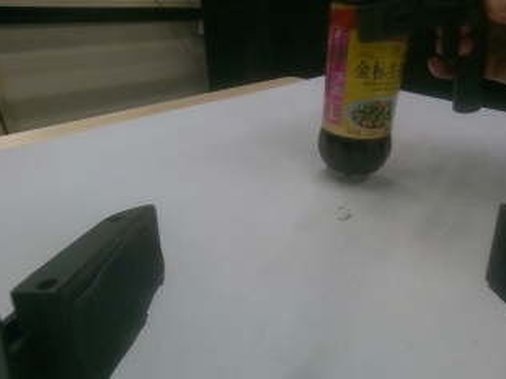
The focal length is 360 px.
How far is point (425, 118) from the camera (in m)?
0.513
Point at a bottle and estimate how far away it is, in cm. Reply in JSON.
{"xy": [364, 69], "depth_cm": 26.2}
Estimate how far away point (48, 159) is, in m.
0.339
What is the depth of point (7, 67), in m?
1.217
